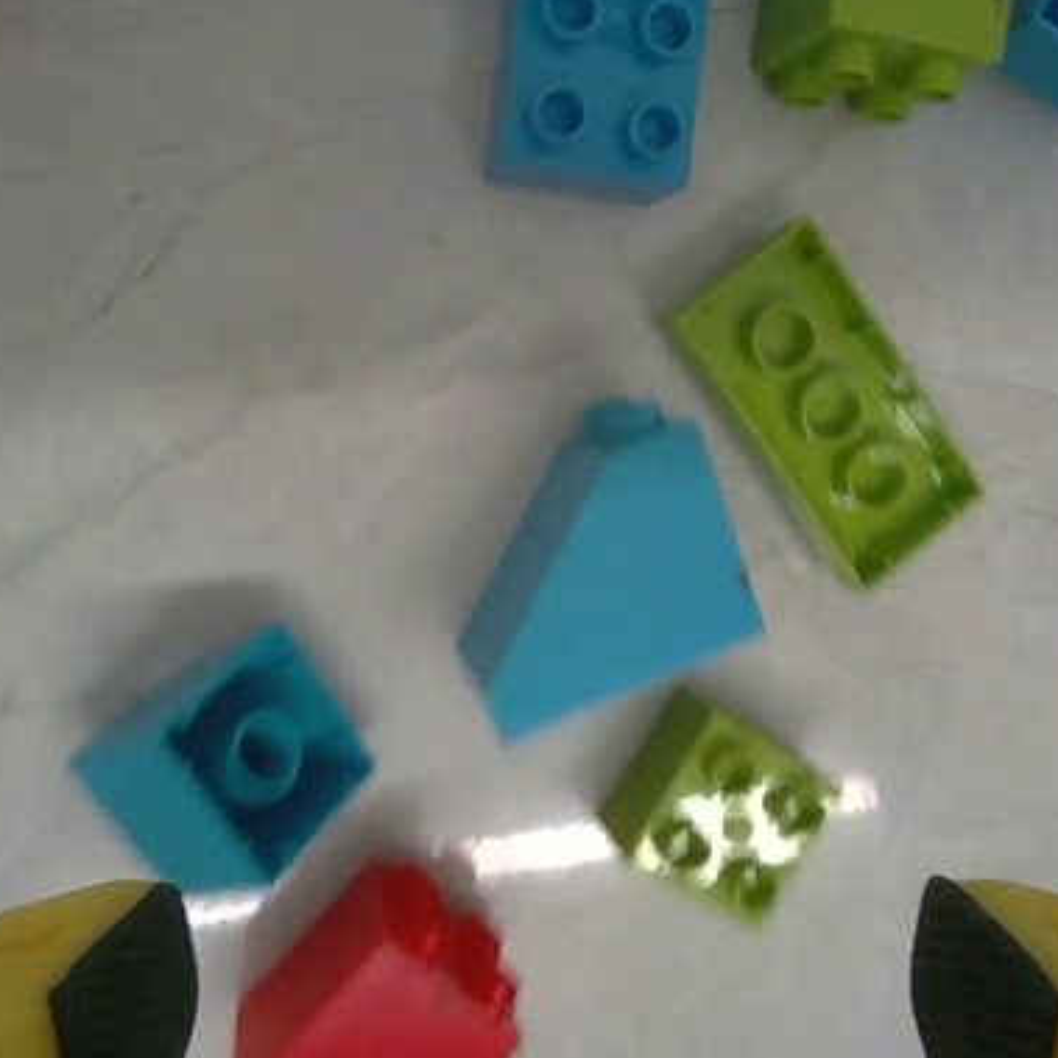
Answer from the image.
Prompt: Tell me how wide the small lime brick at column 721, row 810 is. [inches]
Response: Maybe 1.4 in.

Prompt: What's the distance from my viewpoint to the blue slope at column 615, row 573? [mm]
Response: 175 mm from the camera.

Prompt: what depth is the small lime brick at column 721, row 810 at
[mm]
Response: 198 mm.

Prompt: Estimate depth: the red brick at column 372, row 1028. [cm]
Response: The depth is 17.6 cm.

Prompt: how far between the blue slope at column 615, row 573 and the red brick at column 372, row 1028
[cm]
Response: Roughly 8.3 cm in a straight line.

